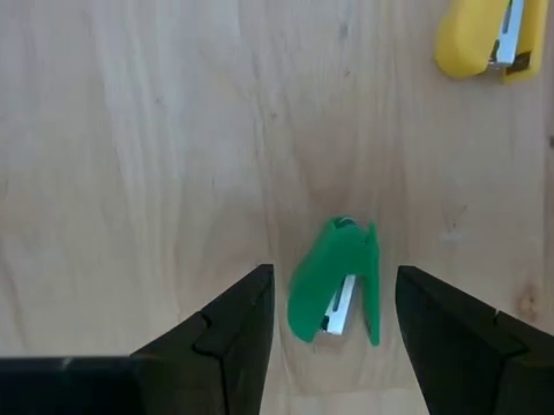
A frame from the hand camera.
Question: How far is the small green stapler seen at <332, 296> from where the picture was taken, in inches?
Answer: About 4.6 inches.

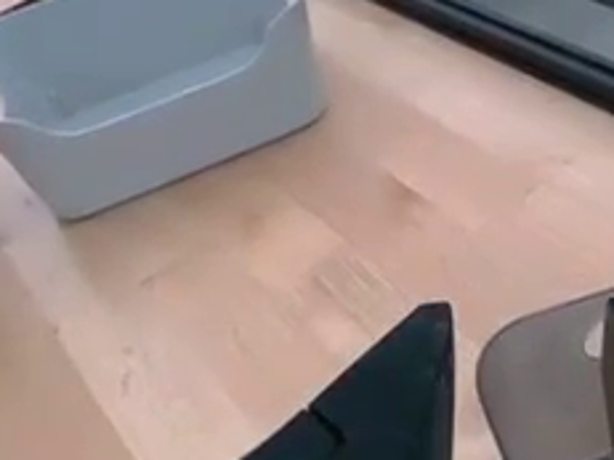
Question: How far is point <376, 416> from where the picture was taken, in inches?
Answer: About 2.9 inches.

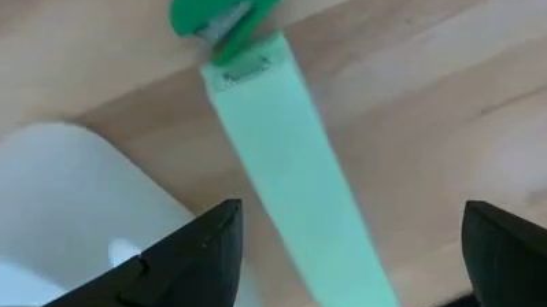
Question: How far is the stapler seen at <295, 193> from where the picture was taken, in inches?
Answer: About 5.7 inches.

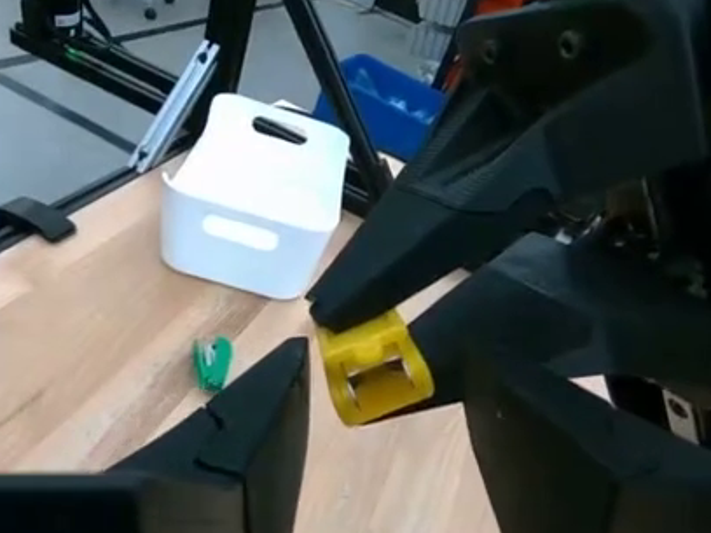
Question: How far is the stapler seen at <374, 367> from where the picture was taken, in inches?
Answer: About 4.0 inches.

